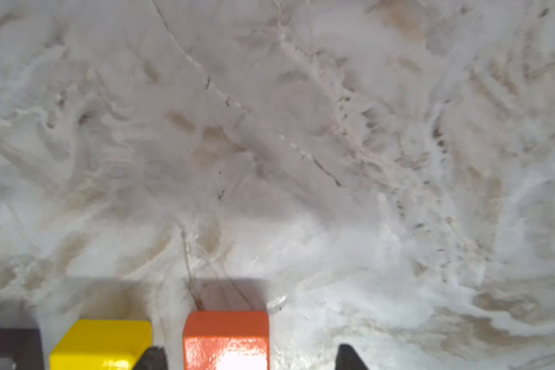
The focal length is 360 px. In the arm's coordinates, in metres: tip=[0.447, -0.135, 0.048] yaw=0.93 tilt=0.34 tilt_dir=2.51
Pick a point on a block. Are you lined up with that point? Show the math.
Block: pixel (225, 336)
Where the gripper would land: (254, 294)
Gap right in the image ≈ -0.010 m
Gap up in the image ≈ -0.007 m
Image right, in the arm's axes = (cos(yaw), sin(yaw)) = (cos(0.93), sin(0.93)) = (0.598, 0.802)
Image up, in the arm's axes = (-sin(yaw), cos(yaw)) = (-0.802, 0.598)
Move = gap right × image right + gap up × image up = -0.010 × (0.598, 0.802) + (-0.007) × (-0.802, 0.598) = (0.000, -0.012) m
Target = tip + move = (0.447, -0.135) + (0.000, -0.012) = (0.447, -0.147) m
Length of the move = √(0.000² + (-0.012)²) = 0.012 m
Lined up (within 0.02 m)? 0.012 < 0.02, so yes
